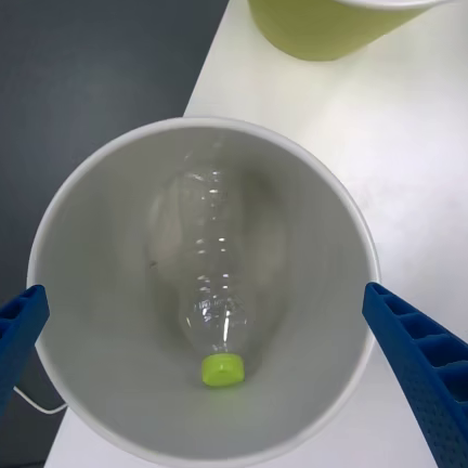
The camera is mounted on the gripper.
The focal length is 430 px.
- Give me the width of the lime-green cap, please. Use mm. Tell me briefly.
- Just about 30 mm.
